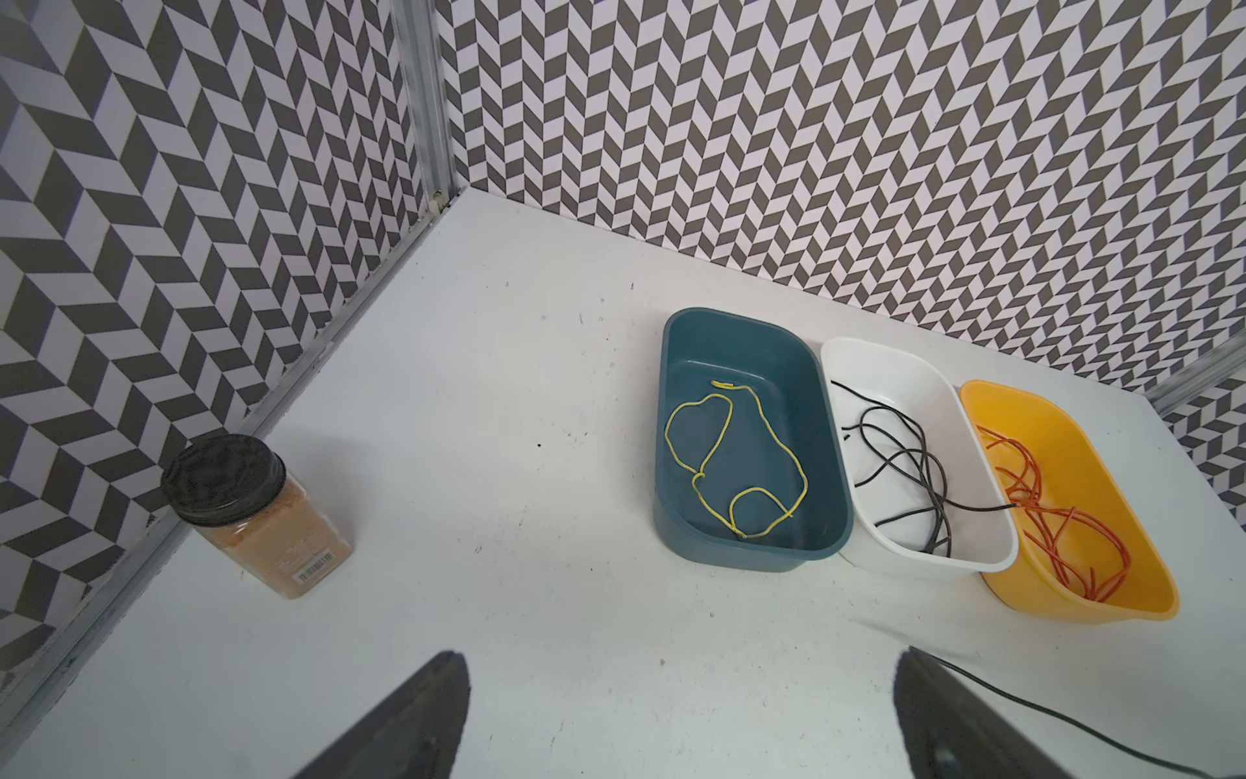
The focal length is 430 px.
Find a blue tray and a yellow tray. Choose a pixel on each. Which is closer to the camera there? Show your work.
Blue tray: at (735, 560), depth ≈ 34.6 cm
Yellow tray: at (1079, 432), depth ≈ 50.1 cm
Compare the depths: 34.6 < 50.1
Closer to the camera: blue tray
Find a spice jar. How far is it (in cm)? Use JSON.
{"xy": [254, 513], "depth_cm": 22.4}
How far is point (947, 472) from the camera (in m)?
0.46
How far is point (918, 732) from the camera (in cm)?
7.8
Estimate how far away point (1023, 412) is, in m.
0.54
